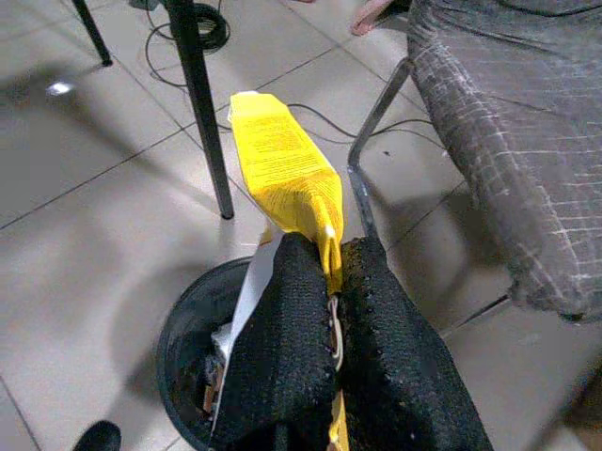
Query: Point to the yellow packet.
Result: 283,173
